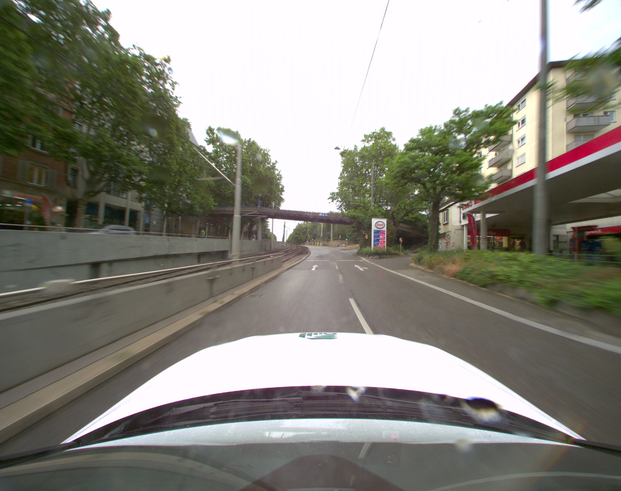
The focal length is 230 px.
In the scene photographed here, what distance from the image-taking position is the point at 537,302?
6.00 m

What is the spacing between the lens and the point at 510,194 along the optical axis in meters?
15.6

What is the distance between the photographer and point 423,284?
9.34m

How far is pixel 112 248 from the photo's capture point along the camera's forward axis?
40.7 feet

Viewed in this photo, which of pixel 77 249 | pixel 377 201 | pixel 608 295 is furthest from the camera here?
pixel 377 201

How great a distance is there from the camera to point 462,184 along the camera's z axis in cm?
1444

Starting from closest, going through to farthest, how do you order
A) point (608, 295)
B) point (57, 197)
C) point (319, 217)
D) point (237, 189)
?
point (608, 295) < point (237, 189) < point (57, 197) < point (319, 217)

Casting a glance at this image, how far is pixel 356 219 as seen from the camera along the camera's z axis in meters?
31.0

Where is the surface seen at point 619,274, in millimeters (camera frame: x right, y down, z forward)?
(6379, 625, 4862)

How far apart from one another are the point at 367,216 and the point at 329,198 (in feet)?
42.1

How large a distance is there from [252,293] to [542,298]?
781cm

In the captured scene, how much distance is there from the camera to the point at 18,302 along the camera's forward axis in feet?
27.6

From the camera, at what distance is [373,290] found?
7997 millimetres

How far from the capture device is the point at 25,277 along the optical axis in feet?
29.2

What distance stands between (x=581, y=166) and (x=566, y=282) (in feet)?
30.4

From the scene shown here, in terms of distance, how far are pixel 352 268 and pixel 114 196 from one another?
33.4m

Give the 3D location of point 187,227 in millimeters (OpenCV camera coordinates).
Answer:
(-27594, -3615, 50245)

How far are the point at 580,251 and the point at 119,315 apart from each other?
36.5 ft

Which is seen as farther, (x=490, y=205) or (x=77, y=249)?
(x=490, y=205)

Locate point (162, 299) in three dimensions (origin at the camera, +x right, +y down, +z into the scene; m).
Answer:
(-2.86, 1.02, 4.36)

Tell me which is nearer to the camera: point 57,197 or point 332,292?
point 332,292

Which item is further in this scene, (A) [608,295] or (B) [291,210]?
(B) [291,210]

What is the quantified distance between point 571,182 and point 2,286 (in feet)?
88.3
